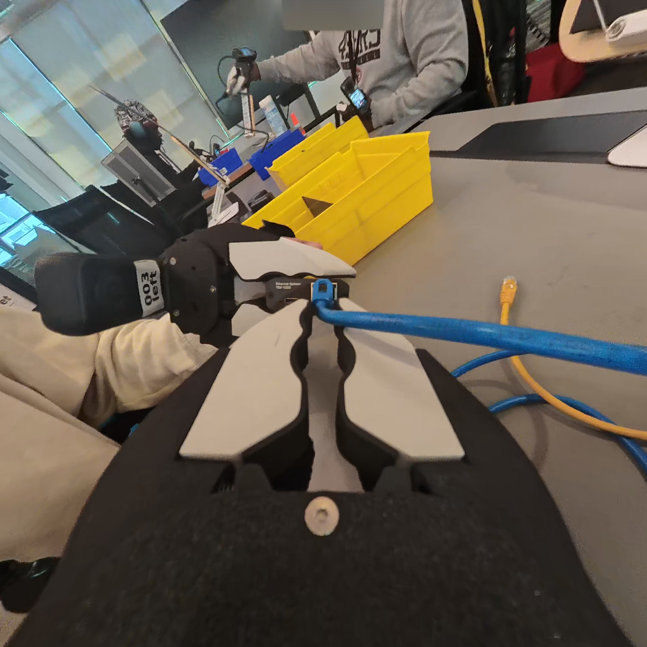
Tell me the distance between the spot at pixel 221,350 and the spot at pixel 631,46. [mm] 414mm
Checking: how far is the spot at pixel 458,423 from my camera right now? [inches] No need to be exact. 3in
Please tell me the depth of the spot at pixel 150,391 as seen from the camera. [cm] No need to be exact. 38cm
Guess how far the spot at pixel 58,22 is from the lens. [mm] 3295mm
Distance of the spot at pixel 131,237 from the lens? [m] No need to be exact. 1.24m
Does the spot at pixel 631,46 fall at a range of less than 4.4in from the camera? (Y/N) N
